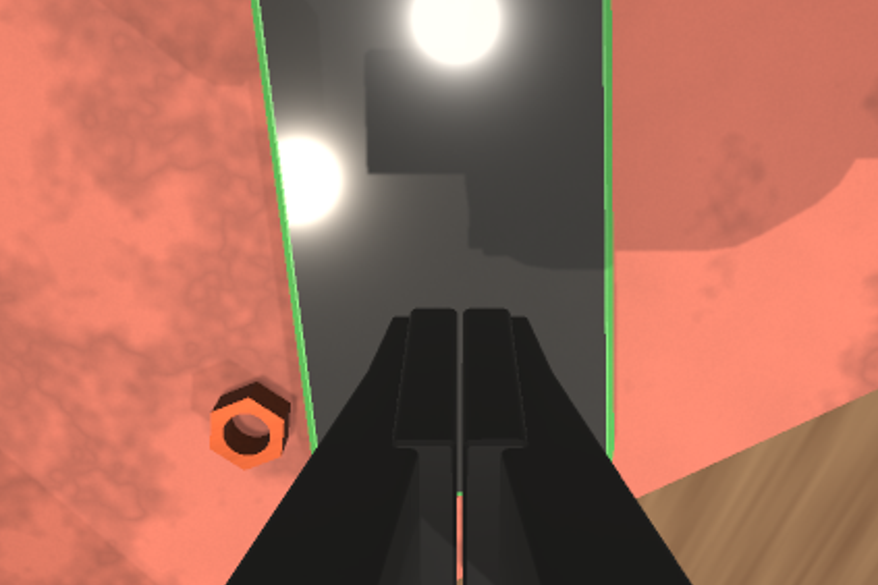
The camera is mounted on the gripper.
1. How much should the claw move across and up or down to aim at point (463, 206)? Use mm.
1 to the right; 10 up
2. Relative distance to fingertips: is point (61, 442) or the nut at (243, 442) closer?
nut at (243, 442)
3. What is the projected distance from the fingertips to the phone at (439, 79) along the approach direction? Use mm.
55
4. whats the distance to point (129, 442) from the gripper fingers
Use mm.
110
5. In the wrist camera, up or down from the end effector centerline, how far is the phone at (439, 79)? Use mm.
35 up
